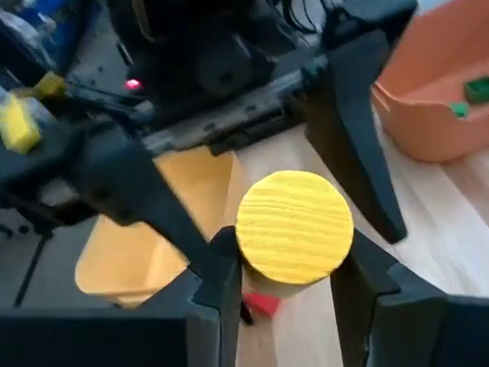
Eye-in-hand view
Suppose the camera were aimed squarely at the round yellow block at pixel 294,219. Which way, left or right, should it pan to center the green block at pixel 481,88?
right
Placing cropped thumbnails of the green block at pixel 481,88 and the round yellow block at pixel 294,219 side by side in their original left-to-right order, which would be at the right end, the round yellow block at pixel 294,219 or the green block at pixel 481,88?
the green block
